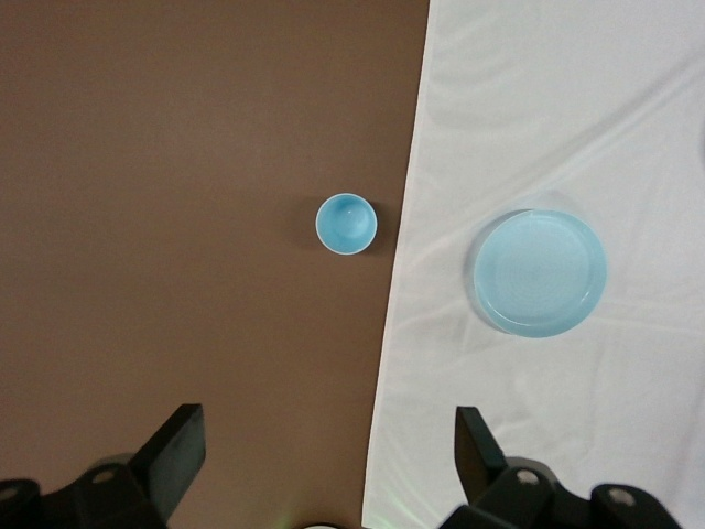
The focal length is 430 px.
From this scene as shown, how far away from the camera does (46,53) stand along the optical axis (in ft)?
1.970

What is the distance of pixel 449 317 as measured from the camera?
2.079 ft

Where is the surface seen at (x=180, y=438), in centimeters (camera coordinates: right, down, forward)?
(-5.4, 5.2, 13.0)

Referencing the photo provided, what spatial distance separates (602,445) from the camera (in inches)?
25.76

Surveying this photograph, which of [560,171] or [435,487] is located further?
[435,487]

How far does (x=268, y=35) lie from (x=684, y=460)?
87.8 centimetres

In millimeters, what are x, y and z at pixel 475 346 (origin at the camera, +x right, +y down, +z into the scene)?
(179, 116, 639)

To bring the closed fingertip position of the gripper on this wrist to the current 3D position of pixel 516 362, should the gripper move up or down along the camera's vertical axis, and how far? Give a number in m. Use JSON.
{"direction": "down", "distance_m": 0.077}

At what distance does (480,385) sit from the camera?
0.649 m

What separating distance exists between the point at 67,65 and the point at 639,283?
0.875 m

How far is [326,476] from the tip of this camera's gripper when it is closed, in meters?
0.594

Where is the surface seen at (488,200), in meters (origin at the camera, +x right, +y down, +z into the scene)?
(0.187, -0.098, 0.601)

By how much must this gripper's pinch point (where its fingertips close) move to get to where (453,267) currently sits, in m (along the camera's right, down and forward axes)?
(0.152, -0.065, 0.457)

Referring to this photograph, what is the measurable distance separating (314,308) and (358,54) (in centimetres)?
36.3

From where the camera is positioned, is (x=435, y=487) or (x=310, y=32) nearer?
(x=310, y=32)

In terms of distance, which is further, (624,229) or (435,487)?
(435,487)

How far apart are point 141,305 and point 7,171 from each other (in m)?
0.278

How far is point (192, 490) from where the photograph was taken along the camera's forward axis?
708mm

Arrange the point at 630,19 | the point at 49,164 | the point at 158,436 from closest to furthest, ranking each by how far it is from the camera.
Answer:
the point at 158,436 < the point at 630,19 < the point at 49,164

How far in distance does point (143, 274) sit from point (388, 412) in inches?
17.02

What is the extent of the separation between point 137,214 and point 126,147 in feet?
0.320

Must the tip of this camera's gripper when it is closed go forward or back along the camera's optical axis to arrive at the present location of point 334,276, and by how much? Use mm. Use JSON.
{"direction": "forward", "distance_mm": 470}

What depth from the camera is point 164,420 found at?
2.259 feet

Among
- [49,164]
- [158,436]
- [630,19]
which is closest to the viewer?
[158,436]

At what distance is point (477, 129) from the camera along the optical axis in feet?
1.924

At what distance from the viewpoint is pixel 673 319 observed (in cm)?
61.6

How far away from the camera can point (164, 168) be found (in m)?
0.619
